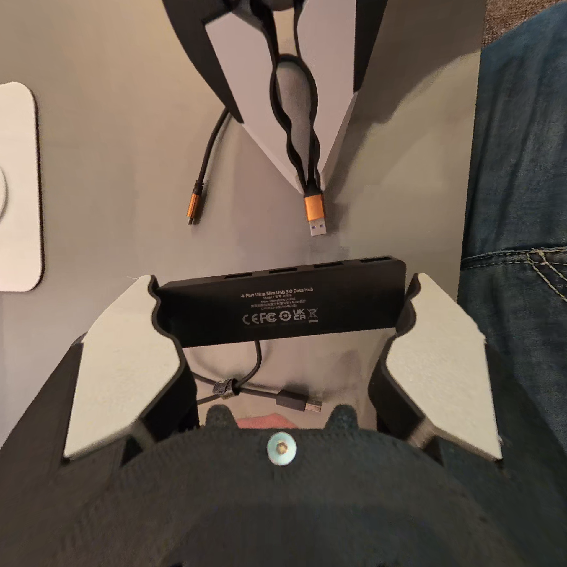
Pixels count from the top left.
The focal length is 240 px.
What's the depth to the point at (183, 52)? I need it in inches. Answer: About 8.5 in
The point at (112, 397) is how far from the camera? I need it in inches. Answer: About 2.4 in
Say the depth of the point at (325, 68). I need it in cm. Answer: About 11.4 cm
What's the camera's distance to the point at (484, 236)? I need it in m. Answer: About 0.207 m
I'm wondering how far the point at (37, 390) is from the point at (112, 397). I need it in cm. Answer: About 33.5 cm
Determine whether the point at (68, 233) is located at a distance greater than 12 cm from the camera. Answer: Yep
